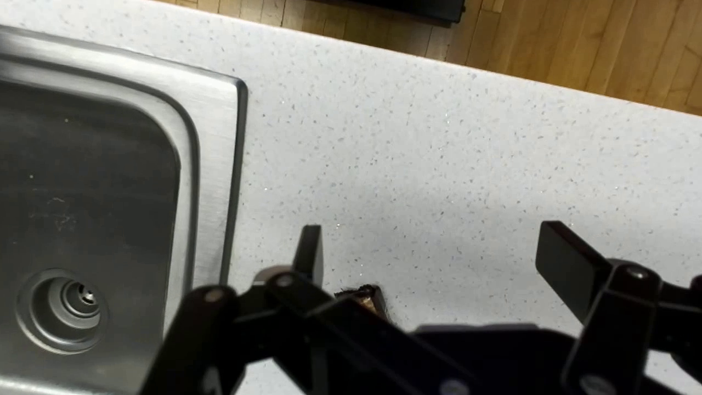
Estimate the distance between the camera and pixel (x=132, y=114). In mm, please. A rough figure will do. about 324 millimeters
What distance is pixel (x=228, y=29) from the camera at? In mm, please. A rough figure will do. about 297 millimeters
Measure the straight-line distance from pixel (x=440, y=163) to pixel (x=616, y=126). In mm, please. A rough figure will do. about 139 millimeters
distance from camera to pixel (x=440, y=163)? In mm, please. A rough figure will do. about 319 millimeters
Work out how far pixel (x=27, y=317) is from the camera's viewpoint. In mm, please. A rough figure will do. about 503 millimeters
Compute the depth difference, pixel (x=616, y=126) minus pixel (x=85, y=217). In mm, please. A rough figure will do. about -154 millimeters
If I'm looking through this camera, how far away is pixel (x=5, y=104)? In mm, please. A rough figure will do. about 435 millimeters
